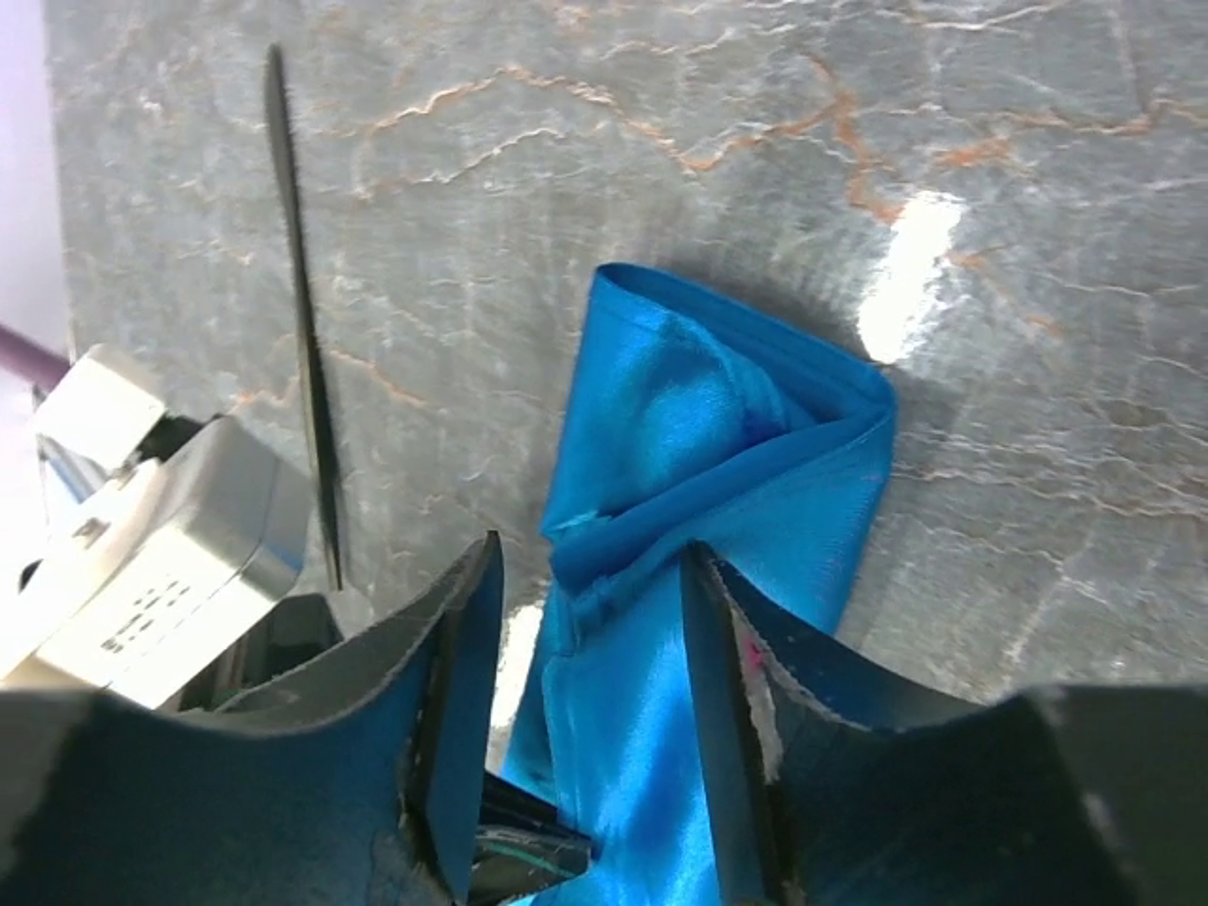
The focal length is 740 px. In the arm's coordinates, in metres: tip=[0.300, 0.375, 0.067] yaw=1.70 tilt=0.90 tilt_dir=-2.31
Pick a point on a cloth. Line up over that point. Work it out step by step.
Cloth: at (723, 429)
Where the gripper would land: (665, 525)
Gap right in the image ≈ 0.010 m
Gap up in the image ≈ 0.023 m
Image right, in the arm's axes = (cos(yaw), sin(yaw)) = (cos(1.70), sin(1.70)) = (-0.129, 0.992)
Image up, in the arm's axes = (-sin(yaw), cos(yaw)) = (-0.992, -0.129)
Move = gap right × image right + gap up × image up = 0.010 × (-0.129, 0.992) + 0.023 × (-0.992, -0.129) = (-0.024, 0.007) m
New position = tip + move = (0.300, 0.375) + (-0.024, 0.007) = (0.276, 0.382) m
Distance to move = √((-0.024)² + 0.007²) = 0.025 m
Lined up before moving (within 0.02 m)? 0.025 ≥ 0.02, so no
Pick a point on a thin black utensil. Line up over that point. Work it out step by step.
Thin black utensil: at (316, 414)
Where the gripper would land: (665, 525)
Gap right in the image ≈ -0.185 m
Gap up in the image ≈ 0.005 m
Image right, in the arm's axes = (cos(yaw), sin(yaw)) = (cos(1.70), sin(1.70)) = (-0.129, 0.992)
Image up, in the arm's axes = (-sin(yaw), cos(yaw)) = (-0.992, -0.129)
Move = gap right × image right + gap up × image up = -0.185 × (-0.129, 0.992) + 0.005 × (-0.992, -0.129) = (0.019, -0.184) m
New position = tip + move = (0.300, 0.375) + (0.019, -0.184) = (0.319, 0.191) m
Distance to move = √(0.019² + (-0.184)²) = 0.185 m
Lined up before moving (within 0.02 m)? 0.185 ≥ 0.02, so no
